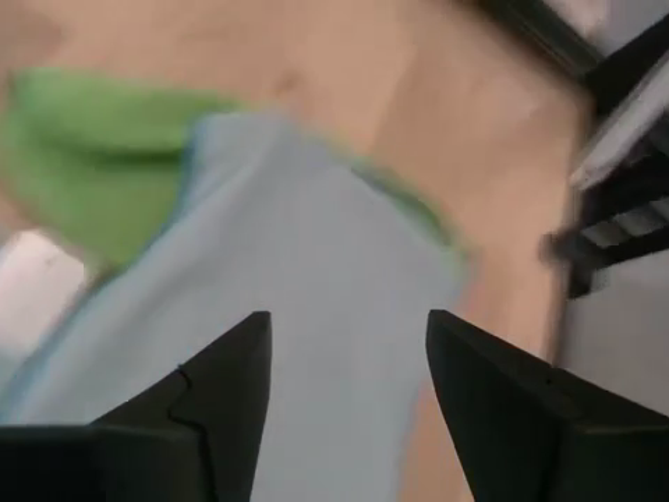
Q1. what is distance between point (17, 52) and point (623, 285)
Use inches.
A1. 74.7

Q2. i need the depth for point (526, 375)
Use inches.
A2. 2.9

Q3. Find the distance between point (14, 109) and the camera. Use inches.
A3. 8.4

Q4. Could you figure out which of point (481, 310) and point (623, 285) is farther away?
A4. point (623, 285)

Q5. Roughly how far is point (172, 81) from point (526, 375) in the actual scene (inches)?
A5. 10.3

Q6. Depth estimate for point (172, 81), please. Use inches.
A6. 10.5

